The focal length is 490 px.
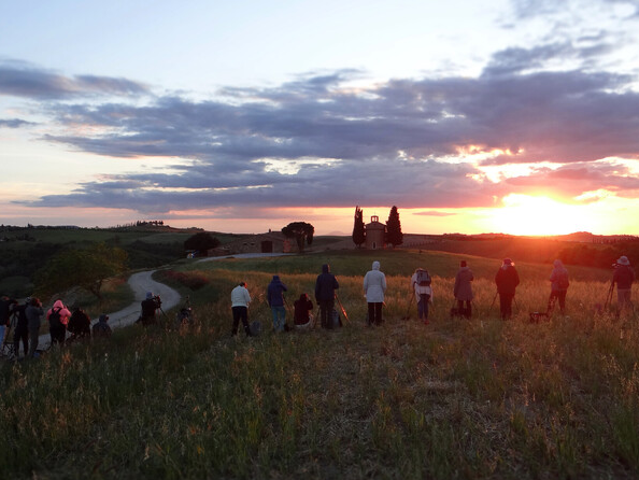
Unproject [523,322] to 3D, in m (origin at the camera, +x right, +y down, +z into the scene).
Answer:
(6.19, 2.53, 15.08)

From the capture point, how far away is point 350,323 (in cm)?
1658

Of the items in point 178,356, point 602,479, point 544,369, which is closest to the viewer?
point 602,479

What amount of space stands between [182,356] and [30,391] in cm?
388

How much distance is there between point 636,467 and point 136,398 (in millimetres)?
7444

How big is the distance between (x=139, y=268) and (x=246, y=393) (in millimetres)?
71591

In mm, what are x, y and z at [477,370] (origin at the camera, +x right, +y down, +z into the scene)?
(2988, 2500, 9405)

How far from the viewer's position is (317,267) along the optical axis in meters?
57.1

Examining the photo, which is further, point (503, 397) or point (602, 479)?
point (503, 397)

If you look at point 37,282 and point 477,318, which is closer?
point 477,318

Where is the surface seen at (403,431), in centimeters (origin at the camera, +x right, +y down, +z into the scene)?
(115, 263, 677)

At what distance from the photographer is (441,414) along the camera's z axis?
7.38 m

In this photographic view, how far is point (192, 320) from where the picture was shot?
17507 millimetres

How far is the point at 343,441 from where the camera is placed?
6.58m

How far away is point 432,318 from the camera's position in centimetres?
1681

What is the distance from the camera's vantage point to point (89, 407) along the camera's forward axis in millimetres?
7681

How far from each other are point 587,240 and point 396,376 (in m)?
81.9

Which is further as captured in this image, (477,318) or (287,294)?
(287,294)

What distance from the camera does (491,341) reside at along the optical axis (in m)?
12.4

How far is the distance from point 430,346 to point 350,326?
4.46 metres

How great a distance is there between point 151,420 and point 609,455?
6.19 metres

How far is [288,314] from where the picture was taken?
19793 millimetres

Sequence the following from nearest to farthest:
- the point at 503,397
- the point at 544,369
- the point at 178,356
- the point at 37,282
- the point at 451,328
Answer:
the point at 503,397 < the point at 544,369 < the point at 178,356 < the point at 451,328 < the point at 37,282
